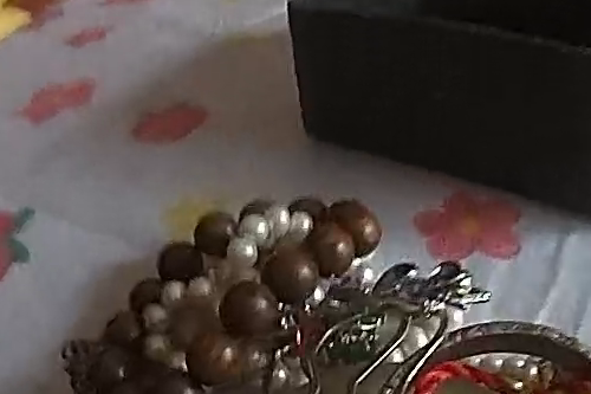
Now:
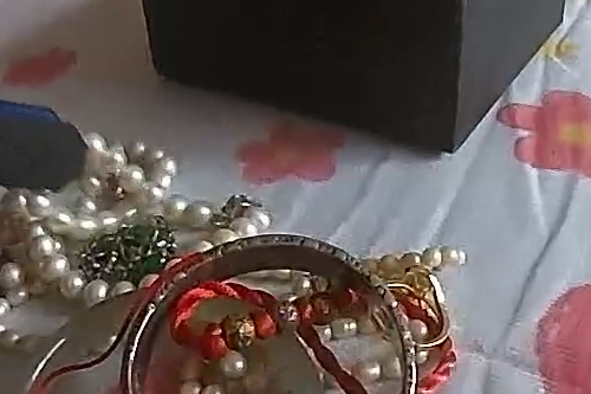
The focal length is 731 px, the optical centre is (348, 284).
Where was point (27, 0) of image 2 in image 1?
[134, 46]
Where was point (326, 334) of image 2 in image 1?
out of view
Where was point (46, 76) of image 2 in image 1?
[178, 133]
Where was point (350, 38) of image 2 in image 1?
[535, 110]
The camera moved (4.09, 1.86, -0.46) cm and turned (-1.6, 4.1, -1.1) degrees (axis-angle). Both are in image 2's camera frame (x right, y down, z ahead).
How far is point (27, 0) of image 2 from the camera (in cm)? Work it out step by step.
In image 1: (134, 46)
Lens distortion: too large to triangulate
Estimated depth: about 36.0 cm
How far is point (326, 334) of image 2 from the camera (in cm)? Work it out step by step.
In image 1: out of view, so can't triangulate
Estimated depth: about 16.6 cm
